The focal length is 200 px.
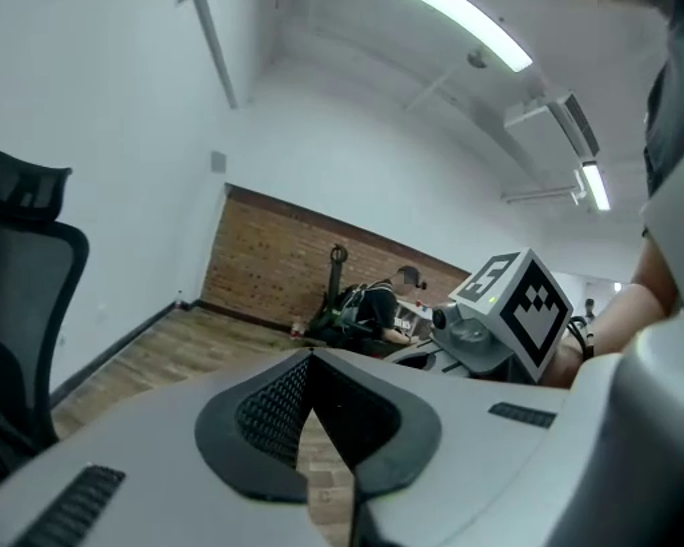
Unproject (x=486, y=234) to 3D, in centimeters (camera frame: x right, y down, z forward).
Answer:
(215.4, -52.5, 271.7)

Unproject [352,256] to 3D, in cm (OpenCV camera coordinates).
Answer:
(12.5, -18.9, 232.2)

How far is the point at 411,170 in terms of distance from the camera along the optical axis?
2203mm

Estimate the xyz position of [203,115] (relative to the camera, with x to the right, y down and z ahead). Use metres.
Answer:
(-0.973, -1.140, 0.974)

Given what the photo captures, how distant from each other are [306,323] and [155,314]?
61.14 inches

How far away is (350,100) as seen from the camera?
6.014 feet

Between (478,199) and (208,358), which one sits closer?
(208,358)

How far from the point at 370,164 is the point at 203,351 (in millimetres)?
2444

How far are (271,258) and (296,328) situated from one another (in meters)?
0.859

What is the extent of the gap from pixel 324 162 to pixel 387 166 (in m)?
0.735

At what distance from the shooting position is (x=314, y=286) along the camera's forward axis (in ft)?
7.442

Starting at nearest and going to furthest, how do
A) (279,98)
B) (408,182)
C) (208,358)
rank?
(208,358) < (279,98) < (408,182)

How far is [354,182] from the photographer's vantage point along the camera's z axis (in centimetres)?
203.0

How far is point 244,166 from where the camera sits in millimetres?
1670

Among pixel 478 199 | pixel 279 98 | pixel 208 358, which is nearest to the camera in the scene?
pixel 208 358

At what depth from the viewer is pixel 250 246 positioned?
197.2 cm

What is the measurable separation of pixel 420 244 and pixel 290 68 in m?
2.601

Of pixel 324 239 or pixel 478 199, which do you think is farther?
pixel 478 199

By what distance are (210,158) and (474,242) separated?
132.73 inches

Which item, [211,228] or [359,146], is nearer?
[211,228]

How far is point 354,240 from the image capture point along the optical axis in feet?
7.486

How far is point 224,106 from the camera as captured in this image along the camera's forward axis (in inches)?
46.72

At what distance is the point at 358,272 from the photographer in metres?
2.385
